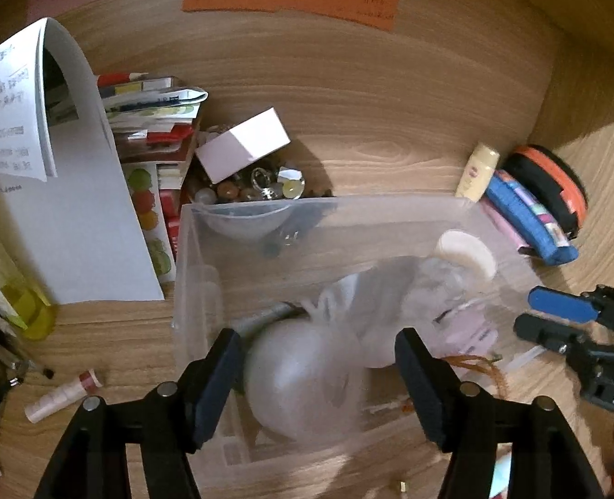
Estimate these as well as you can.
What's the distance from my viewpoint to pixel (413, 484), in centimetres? Approximately 12.4 cm.
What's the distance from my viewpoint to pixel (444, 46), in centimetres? Approximately 23.4 cm.
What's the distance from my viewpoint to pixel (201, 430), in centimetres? Approximately 6.4 cm.
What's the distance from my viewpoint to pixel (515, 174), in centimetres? Approximately 33.5 cm.
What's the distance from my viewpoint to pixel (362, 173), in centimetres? Approximately 34.1 cm.
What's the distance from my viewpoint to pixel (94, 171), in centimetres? Approximately 12.3 cm.
